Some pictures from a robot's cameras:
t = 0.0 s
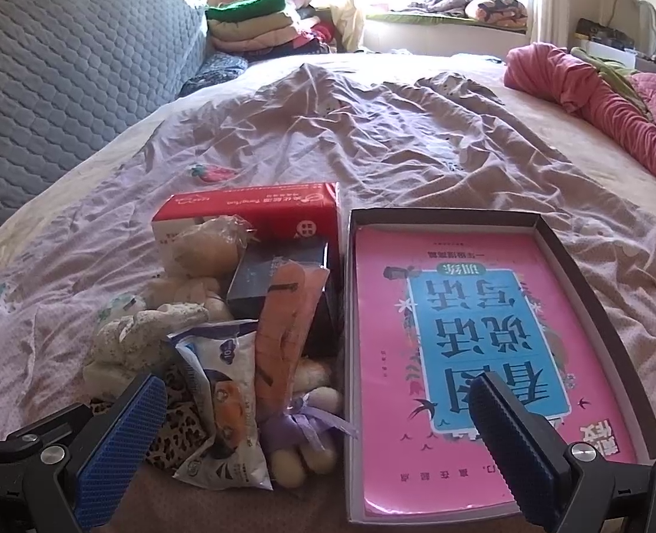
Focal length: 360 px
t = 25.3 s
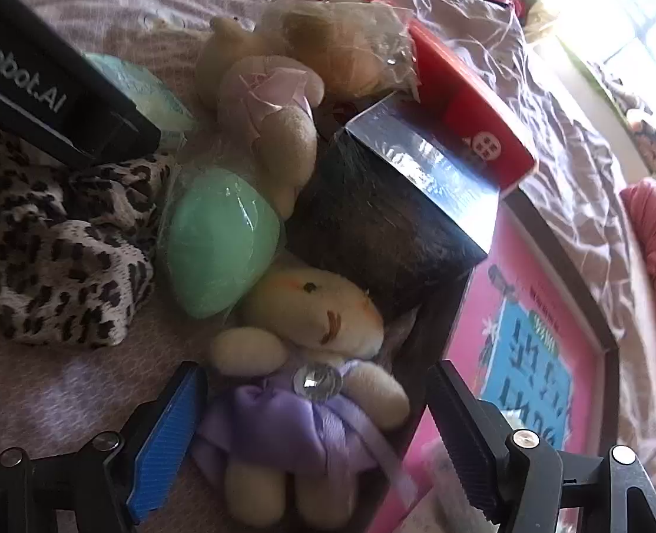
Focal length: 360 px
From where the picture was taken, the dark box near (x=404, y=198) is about 131 mm away.
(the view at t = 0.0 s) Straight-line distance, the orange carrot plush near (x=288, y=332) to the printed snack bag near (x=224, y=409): 63 mm.
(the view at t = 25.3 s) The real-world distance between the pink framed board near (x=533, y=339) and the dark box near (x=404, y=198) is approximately 173 mm.
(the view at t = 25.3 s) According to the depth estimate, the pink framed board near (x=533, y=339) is 228 mm from the camera.
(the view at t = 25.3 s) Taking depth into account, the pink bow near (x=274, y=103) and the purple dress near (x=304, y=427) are 110 mm apart.
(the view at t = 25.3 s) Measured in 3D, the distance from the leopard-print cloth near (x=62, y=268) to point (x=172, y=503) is 80 mm.
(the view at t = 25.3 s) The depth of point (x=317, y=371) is 116 mm.
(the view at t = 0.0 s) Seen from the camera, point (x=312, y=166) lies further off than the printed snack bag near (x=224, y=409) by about 347 mm.
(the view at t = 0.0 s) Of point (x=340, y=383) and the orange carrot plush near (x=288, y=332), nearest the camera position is the orange carrot plush near (x=288, y=332).
